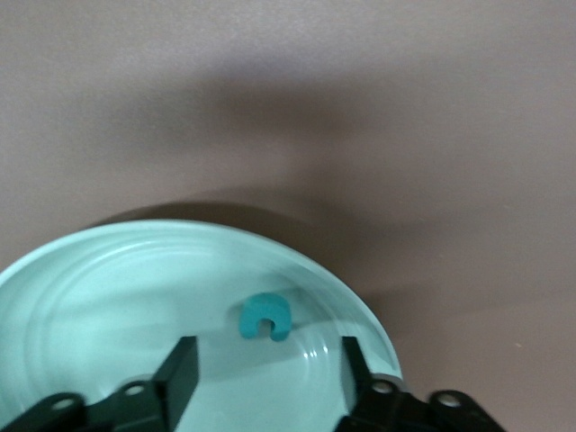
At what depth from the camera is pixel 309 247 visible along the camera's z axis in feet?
0.515

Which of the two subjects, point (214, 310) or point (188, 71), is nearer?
point (188, 71)

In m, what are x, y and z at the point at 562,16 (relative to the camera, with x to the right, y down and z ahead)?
(0.098, -0.073, 0.125)

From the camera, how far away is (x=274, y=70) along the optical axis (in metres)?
0.129

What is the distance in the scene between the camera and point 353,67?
0.130m

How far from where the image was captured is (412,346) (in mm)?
180

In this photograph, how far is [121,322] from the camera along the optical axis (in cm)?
16.4

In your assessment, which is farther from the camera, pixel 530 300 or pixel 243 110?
pixel 530 300

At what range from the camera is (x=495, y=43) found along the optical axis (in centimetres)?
12.7

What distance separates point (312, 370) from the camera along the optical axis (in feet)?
0.580

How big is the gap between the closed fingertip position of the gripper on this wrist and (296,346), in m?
0.015

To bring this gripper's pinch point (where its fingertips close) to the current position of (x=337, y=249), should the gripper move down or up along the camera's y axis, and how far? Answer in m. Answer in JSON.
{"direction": "up", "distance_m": 0.049}

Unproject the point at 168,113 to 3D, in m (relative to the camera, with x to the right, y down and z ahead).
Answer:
(-0.047, -0.041, 0.134)

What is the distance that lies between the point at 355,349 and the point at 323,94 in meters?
0.102

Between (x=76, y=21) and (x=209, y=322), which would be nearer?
(x=76, y=21)

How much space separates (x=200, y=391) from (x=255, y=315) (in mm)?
61

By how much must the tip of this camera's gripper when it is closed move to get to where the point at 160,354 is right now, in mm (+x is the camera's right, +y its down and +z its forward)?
(-54, 5, 8)

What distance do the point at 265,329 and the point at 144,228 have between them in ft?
0.254

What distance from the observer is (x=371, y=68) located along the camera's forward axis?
5.11 inches

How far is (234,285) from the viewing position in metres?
0.157

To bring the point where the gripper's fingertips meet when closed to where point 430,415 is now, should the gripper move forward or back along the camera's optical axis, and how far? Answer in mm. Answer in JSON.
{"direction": "back", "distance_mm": 61}

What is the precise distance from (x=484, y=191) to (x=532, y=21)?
64 millimetres

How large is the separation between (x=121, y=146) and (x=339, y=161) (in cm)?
8.7

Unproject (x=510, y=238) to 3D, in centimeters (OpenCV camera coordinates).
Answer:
(10.1, 0.9, 15.8)

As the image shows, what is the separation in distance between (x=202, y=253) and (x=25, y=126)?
84 mm
